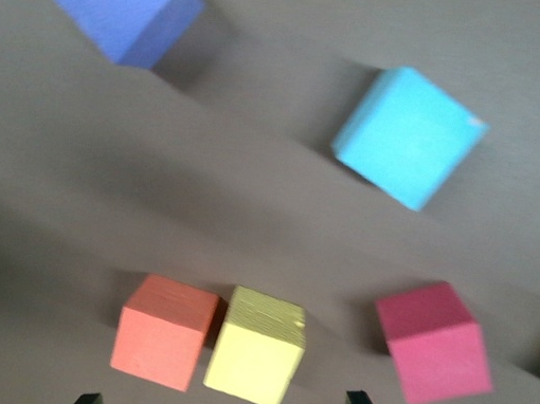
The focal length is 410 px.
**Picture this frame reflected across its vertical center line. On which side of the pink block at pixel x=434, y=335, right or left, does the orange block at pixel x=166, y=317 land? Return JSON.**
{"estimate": "right"}

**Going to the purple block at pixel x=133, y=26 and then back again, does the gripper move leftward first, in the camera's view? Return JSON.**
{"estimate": "yes"}

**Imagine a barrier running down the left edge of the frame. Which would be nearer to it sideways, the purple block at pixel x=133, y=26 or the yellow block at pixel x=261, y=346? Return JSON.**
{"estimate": "the purple block"}

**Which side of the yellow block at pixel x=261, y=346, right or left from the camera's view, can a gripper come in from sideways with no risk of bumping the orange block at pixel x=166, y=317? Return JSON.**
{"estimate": "right"}

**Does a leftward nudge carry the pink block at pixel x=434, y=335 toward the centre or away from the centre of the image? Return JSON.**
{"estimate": "toward the centre"}

